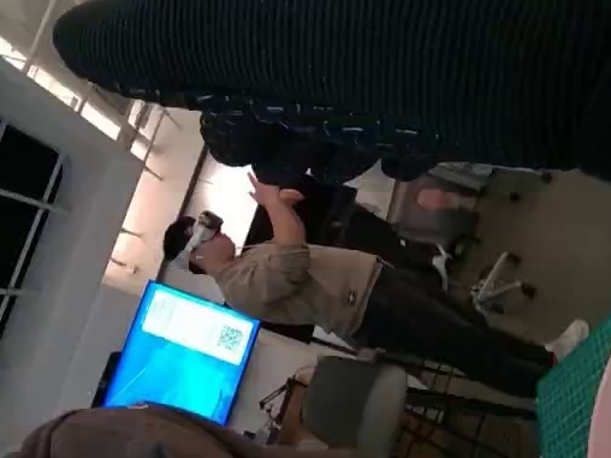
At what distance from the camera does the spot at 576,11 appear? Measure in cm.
approximately 6.3 cm
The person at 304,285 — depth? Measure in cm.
approximately 139.6 cm
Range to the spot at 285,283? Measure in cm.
approximately 136.9 cm
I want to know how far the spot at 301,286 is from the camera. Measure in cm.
approximately 139.4 cm
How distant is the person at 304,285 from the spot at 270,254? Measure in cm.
approximately 13.5 cm
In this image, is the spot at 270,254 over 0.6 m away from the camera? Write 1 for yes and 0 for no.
1
